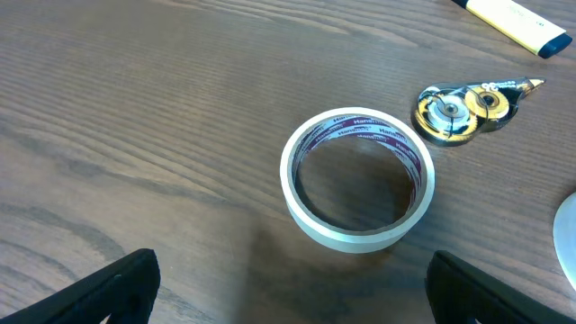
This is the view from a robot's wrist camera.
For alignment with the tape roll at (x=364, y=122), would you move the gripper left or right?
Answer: right
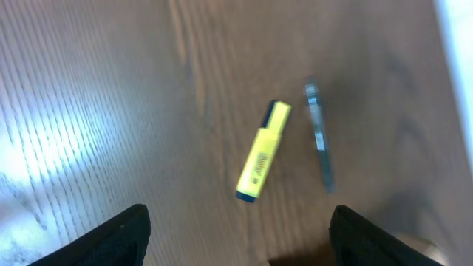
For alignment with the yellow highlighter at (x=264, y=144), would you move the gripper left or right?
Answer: right
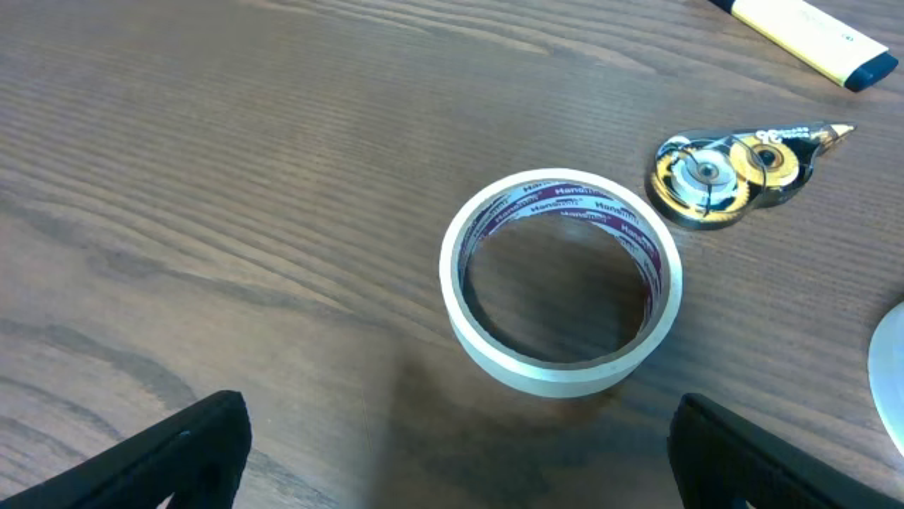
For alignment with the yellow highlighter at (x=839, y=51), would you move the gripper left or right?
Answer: right
